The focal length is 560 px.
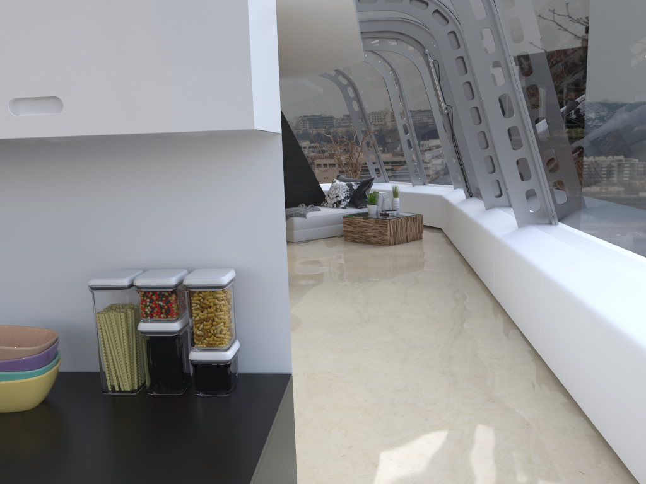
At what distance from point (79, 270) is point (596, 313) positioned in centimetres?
239

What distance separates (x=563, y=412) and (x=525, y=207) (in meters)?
2.45

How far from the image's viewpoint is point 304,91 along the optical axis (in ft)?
38.4

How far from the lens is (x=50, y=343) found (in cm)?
140

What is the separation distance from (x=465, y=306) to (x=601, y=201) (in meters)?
1.75

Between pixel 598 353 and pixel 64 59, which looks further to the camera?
pixel 598 353

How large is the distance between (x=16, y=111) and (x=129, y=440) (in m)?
0.76

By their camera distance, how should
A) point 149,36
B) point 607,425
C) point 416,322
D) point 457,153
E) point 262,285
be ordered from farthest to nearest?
point 457,153 > point 416,322 > point 607,425 > point 262,285 > point 149,36

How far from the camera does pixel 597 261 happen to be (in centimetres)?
349

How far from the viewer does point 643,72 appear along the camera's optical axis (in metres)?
2.68

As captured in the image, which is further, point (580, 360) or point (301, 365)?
point (301, 365)

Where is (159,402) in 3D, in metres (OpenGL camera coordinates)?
(-0.41, -0.41, -1.42)

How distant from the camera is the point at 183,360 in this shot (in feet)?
4.82

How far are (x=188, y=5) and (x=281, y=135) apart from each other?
441 mm

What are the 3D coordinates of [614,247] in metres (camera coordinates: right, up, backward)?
(1.97, -0.04, -3.78)

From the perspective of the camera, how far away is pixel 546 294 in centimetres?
360

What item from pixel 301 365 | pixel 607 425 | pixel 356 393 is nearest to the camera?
pixel 607 425

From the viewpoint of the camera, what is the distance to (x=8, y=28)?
1.16m

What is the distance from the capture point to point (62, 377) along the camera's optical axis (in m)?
1.60

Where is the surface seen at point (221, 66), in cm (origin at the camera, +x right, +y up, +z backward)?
(-21, 35, -113)

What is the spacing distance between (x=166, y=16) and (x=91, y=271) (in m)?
0.80

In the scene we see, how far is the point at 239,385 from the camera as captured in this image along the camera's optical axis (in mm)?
1505

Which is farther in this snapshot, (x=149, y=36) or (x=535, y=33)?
(x=535, y=33)
